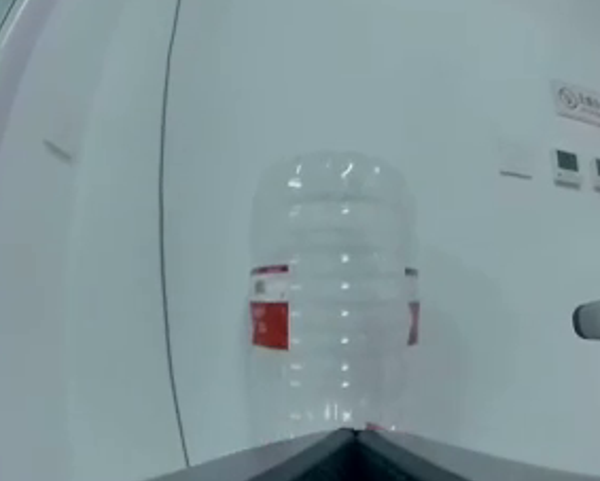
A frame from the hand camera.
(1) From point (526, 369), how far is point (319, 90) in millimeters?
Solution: 759 millimetres
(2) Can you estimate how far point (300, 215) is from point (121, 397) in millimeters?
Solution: 533 millimetres
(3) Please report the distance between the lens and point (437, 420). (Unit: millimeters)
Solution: 543 millimetres
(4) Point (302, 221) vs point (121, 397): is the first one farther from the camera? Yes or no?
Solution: No
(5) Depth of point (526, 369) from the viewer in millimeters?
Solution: 549 millimetres
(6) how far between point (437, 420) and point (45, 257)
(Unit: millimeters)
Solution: 858 millimetres
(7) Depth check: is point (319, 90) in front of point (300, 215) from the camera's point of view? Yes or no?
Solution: No
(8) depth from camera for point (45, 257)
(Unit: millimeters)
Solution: 571 millimetres
